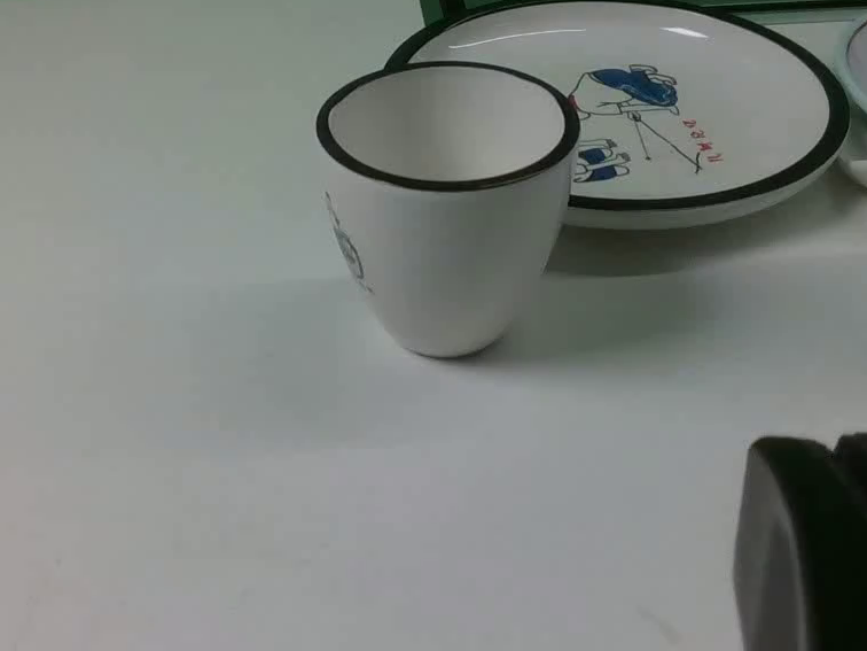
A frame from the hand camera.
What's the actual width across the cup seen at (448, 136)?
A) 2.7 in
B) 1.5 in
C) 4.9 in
A)
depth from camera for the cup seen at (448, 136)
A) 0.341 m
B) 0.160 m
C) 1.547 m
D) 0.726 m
A)
